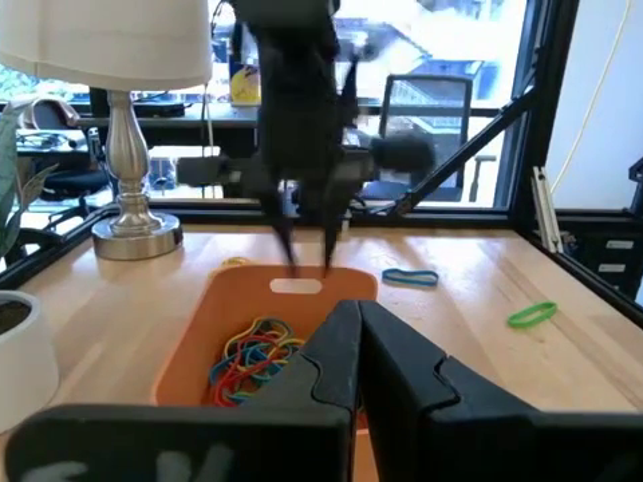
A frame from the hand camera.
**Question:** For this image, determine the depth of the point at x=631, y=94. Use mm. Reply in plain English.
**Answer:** About 2406 mm from the camera.

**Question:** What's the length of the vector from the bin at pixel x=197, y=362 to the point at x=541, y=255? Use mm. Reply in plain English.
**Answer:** Somewhere around 548 mm.

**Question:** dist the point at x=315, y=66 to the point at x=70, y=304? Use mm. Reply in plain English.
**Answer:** Roughly 386 mm.

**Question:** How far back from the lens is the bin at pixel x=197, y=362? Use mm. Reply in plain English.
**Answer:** It's 312 mm away.

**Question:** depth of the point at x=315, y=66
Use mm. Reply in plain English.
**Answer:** Looks like 296 mm.

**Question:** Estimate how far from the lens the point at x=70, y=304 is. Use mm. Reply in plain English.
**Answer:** Maybe 479 mm.

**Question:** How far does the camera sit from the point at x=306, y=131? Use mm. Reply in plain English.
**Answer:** Estimated at 271 mm.

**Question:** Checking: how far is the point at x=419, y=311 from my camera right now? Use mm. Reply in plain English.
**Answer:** Roughly 490 mm from the viewpoint.

